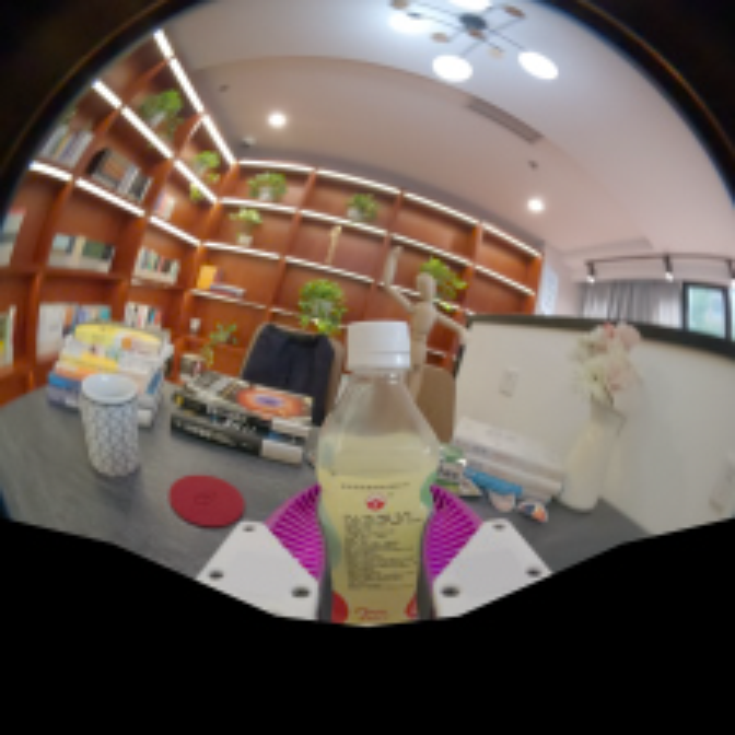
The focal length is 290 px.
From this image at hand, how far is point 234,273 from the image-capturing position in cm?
228.8

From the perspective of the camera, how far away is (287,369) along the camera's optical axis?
101.4 centimetres

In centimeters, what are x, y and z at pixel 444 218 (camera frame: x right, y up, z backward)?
(71.3, 140.0, -239.6)

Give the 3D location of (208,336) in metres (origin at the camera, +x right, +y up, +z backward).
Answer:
(-1.510, 0.277, -2.380)

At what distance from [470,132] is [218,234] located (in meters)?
2.285

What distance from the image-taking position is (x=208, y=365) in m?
2.343

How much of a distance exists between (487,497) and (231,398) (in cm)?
46.6

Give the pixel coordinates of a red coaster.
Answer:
(208, 500)

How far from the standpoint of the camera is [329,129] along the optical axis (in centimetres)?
161.0

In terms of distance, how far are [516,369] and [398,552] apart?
101.7 centimetres

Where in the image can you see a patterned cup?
(116, 421)

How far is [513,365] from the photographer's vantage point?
988 mm

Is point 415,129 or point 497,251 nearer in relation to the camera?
point 415,129

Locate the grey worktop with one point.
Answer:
(83, 487)

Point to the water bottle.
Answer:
(375, 461)

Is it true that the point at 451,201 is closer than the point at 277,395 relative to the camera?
No

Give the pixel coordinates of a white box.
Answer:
(503, 444)

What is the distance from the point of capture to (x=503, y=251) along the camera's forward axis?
2507 mm

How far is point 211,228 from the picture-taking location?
2071mm

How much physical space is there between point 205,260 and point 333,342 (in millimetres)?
2004

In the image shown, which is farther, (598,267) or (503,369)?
(598,267)

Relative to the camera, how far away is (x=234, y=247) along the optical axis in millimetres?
2121
